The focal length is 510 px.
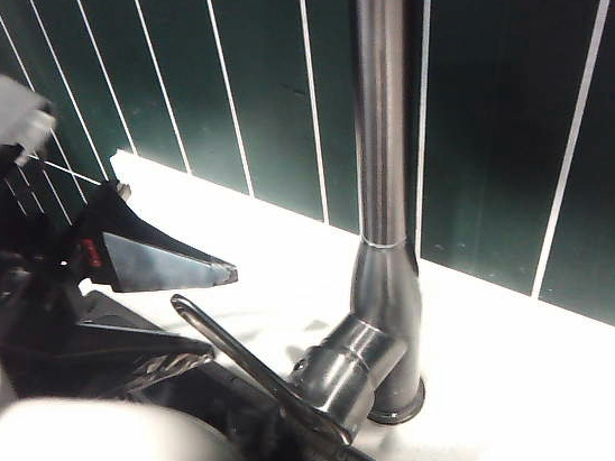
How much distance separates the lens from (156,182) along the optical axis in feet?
1.607

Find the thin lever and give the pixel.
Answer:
(245, 367)

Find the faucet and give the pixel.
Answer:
(384,182)

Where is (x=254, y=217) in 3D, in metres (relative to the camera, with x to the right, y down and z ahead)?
(-0.044, -0.011, 0.423)

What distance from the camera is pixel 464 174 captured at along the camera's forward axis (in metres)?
0.300

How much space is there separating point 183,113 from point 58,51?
0.166 m

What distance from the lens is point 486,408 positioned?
0.331m

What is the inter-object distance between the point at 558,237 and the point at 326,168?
0.154 meters

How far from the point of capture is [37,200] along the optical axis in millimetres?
755

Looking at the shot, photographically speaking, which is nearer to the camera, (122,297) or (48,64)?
(122,297)

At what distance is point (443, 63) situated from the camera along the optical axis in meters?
0.269

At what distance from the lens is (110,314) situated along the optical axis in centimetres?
42.0

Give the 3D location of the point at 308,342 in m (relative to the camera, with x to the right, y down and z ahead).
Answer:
(0.000, 0.083, 0.380)

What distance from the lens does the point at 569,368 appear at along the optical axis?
0.321 meters

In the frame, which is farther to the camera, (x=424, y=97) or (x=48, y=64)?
(x=48, y=64)

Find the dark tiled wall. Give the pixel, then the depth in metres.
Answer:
[497,92], 0.261 metres

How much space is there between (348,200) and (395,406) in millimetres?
141

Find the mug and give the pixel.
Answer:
(72, 451)

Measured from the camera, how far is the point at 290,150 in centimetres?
37.4

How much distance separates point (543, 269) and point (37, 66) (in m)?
0.516

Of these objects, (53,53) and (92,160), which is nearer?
(53,53)
